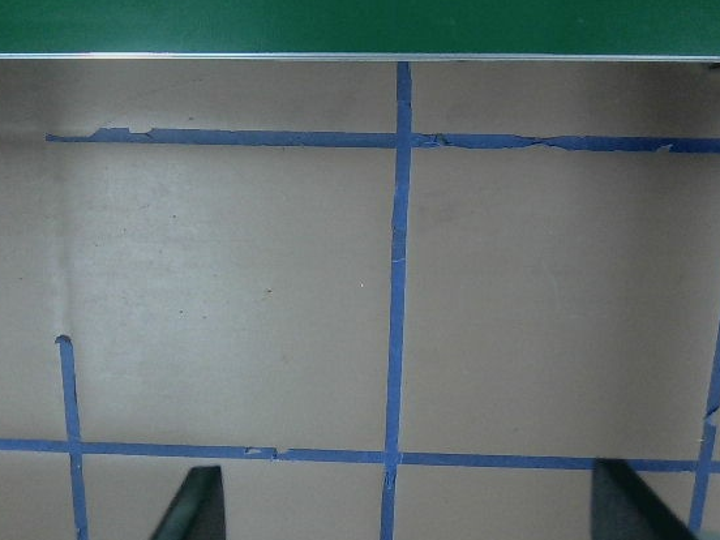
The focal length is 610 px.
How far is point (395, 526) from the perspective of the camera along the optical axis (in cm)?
48.5

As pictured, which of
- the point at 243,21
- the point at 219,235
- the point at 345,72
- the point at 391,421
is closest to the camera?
the point at 243,21

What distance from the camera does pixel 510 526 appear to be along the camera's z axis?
1.584ft

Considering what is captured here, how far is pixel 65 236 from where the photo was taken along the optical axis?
1.440ft

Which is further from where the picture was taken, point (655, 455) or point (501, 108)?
point (655, 455)

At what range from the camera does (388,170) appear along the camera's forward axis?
1.388ft

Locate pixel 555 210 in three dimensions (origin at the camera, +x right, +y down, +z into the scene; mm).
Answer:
(137, -42, 427)

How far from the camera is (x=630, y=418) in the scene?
0.460 m

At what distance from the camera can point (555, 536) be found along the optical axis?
48.4 centimetres

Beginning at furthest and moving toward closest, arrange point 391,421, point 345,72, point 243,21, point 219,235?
point 391,421 > point 219,235 > point 345,72 > point 243,21

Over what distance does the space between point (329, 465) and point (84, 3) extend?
35.7 cm

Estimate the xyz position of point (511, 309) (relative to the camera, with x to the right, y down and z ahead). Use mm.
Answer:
(111, 29, 444)

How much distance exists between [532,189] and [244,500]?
32.4cm

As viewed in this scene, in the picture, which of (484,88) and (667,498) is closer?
(484,88)

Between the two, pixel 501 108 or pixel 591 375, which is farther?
pixel 591 375

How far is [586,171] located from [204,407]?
330 mm

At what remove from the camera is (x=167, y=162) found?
0.425 metres

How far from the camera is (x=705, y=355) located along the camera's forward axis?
0.448m

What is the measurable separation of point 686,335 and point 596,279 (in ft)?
0.264

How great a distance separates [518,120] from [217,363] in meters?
0.280

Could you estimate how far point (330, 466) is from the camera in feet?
1.558

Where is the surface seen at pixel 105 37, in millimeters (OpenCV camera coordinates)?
(-144, -132, 339)

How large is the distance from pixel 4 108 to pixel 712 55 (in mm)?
452
